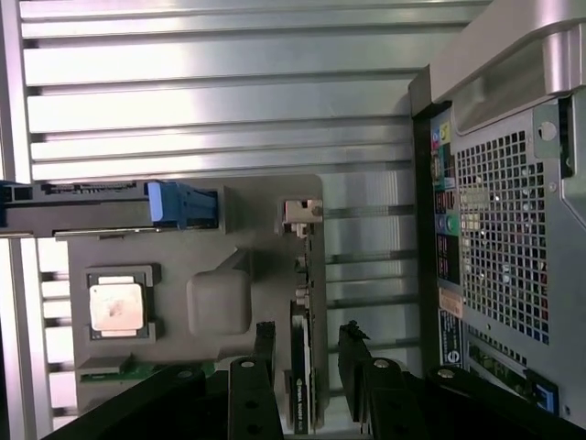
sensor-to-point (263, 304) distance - 31.1 cm
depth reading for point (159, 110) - 31.0 cm
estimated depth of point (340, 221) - 31.7 cm
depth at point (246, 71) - 31.1 cm
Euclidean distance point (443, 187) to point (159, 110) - 24.5 cm
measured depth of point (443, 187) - 28.2 cm
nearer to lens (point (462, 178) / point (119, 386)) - point (462, 178)
